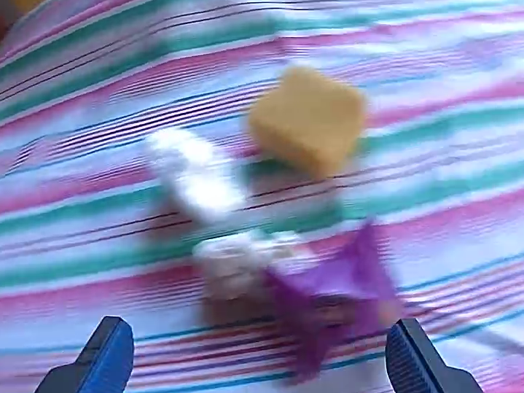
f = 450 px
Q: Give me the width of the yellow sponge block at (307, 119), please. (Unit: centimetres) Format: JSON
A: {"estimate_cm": 6.3}
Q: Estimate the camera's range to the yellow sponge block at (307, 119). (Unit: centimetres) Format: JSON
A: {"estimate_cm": 24.9}
